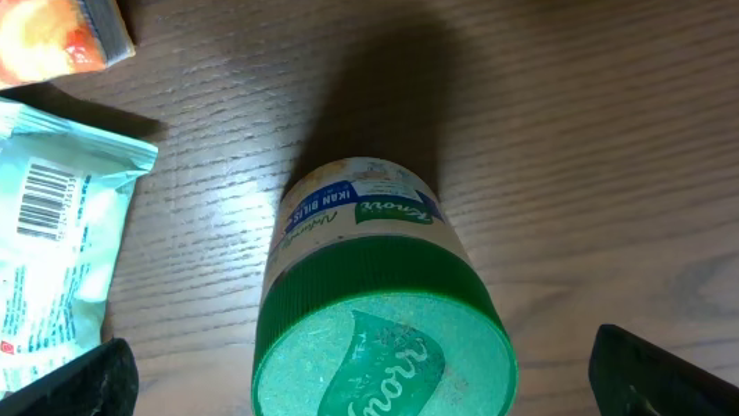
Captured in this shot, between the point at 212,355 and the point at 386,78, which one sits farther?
the point at 212,355

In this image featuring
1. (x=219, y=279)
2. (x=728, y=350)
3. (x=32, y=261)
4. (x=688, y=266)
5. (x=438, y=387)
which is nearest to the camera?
(x=438, y=387)

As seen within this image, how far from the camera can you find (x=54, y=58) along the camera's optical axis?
11.8 cm

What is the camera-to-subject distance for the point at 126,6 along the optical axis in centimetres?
13.9

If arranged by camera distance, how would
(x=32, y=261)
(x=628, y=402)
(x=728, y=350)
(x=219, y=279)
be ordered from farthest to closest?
(x=728, y=350) → (x=219, y=279) → (x=32, y=261) → (x=628, y=402)

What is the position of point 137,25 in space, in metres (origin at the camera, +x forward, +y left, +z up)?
(0.142, 0.075, 0.059)

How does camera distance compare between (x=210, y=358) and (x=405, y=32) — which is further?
(x=210, y=358)

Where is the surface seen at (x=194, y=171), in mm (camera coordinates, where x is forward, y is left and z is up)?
(166, 65, 14)

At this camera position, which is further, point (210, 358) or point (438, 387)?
point (210, 358)

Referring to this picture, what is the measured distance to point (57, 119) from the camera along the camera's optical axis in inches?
5.67

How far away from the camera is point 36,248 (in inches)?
5.61

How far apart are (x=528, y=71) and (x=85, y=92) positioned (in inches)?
6.09

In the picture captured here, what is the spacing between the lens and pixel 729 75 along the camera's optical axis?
6.70 inches

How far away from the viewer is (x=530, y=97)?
0.166 metres

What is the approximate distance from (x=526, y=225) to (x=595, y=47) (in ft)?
0.237

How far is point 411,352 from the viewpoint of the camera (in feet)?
0.341

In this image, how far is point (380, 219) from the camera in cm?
12.0

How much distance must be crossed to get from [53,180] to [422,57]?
0.419ft

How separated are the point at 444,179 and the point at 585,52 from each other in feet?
0.219

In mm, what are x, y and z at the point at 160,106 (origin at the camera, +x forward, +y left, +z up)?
(154, 73, 36)

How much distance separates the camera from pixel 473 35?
0.154 metres

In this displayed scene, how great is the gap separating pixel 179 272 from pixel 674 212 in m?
0.211
